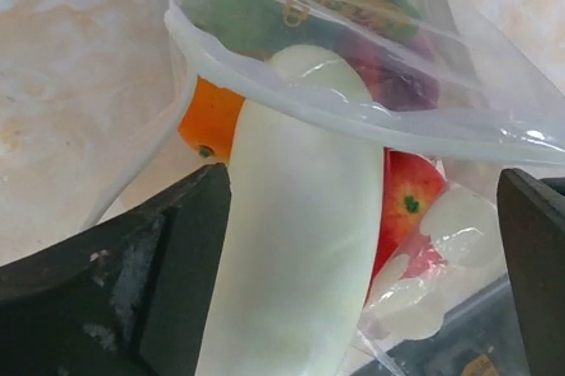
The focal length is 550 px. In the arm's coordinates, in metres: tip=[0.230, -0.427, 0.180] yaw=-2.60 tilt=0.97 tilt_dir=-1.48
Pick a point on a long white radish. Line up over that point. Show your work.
Long white radish: at (307, 172)
Where the gripper would land: (296, 166)
Offset right in the image ~ 0.003 m
Offset up in the image ~ -0.002 m
Image right, in the arm's axes = (cos(yaw), sin(yaw)) = (cos(-2.60), sin(-2.60)) = (-0.857, -0.516)
Image up, in the arm's axes = (-sin(yaw), cos(yaw)) = (0.516, -0.857)
Move = offset right * image right + offset up * image up = 0.003 * (-0.857, -0.516) + (-0.002) * (0.516, -0.857) = (-0.004, 0.000) m
Goal = tip + move = (0.230, -0.427) + (-0.004, 0.000) = (0.226, -0.427) m
Length of the move = sqrt((-0.004)**2 + 0.000**2) = 0.004 m
Already lined up (within 0.02 m)? 0.004 < 0.02, so yes
